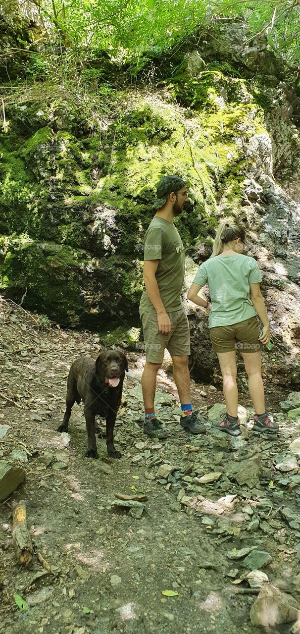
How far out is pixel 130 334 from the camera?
6.62 meters

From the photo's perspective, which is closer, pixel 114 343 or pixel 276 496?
pixel 276 496

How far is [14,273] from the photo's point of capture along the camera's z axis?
6.77 metres

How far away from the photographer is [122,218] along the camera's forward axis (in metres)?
6.66

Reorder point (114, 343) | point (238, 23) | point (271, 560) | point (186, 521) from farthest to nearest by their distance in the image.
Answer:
point (238, 23), point (114, 343), point (186, 521), point (271, 560)

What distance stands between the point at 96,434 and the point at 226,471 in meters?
1.52

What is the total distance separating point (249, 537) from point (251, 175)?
663 cm

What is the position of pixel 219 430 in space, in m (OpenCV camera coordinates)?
(0.73, 1.19, 4.27)

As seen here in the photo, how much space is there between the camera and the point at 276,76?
9.25 m

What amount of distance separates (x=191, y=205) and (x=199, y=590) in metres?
5.78

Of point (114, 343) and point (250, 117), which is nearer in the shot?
point (114, 343)

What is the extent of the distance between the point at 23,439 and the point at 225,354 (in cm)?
212

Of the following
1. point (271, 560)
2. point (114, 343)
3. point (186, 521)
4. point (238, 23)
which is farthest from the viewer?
point (238, 23)

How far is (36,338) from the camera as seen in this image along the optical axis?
625cm

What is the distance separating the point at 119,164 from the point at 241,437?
5119mm

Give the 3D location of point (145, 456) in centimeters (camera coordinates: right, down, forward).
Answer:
(-4, 133, 386)

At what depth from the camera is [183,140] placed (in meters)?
7.45

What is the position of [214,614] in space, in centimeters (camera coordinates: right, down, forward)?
(33, 150, 205)

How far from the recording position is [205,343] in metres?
6.32

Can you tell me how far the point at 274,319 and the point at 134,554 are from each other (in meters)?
4.70

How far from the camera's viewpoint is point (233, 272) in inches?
160

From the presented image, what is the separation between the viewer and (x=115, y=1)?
7.40 m

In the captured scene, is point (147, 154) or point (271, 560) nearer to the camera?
point (271, 560)
